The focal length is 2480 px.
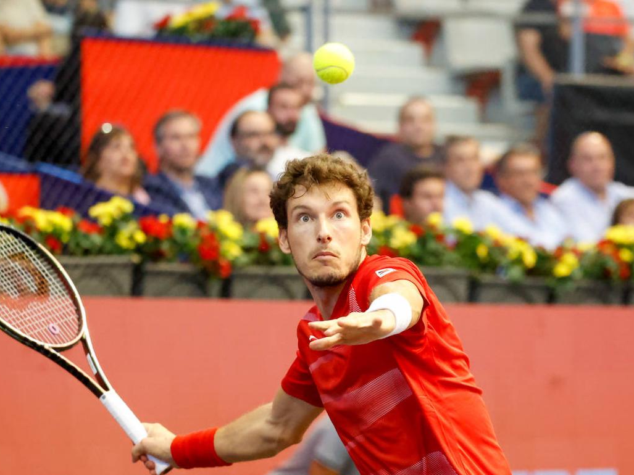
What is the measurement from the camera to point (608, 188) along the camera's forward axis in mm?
16438

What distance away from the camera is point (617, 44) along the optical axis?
63.8ft

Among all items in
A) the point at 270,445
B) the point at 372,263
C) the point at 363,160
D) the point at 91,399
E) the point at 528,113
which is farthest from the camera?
the point at 528,113

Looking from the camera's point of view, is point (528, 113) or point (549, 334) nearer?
point (549, 334)

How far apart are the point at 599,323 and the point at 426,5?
273 inches

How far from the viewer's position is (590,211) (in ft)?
53.1

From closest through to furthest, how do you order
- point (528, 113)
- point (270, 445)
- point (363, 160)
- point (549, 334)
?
1. point (270, 445)
2. point (549, 334)
3. point (363, 160)
4. point (528, 113)

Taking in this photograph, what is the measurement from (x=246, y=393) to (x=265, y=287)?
0.69 m

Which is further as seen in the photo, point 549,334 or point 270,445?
point 549,334

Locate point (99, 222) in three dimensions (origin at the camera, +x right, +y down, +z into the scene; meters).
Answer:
(-1.06, -0.07, 12.07)

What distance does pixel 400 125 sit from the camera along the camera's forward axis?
15.8 metres

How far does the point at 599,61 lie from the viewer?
19.2 meters

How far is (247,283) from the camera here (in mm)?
12318

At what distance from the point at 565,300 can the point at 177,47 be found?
351cm

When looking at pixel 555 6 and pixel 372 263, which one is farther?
pixel 555 6

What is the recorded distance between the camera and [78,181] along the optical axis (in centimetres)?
1358

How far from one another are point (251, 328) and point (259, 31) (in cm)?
542

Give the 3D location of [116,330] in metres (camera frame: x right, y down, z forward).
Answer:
(-0.92, 0.43, 11.39)

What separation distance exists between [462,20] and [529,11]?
1.03 metres

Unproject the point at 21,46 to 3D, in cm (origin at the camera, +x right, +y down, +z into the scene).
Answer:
(-214, -139, 1795)

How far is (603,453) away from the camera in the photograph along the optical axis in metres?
13.3

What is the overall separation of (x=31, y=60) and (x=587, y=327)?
5.33 meters

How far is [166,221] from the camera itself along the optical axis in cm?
1241
